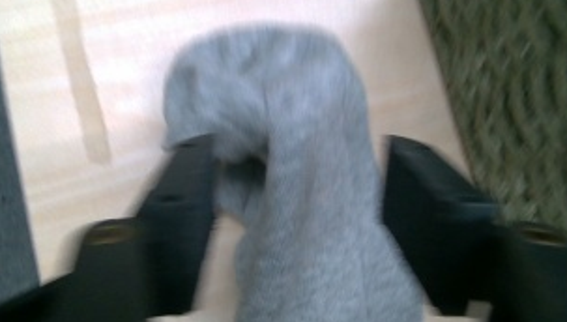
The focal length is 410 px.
What's the camera's distance to the spot at pixel 319,12, in m? Tell me briefly.
Approximately 0.187 m.
How far is the spot at pixel 103,21 from me, looking through this camera, in m? Tell me briefly.
Depth: 0.176 m.
Given 0.3 m, is the spot at pixel 154,150 nearer the camera than that?
yes
If you measured straight from the spot at pixel 451,70 to the spot at pixel 498,158 with a ruler, what would you get, in m? Answer in a sentence.
I'd say 0.044 m.
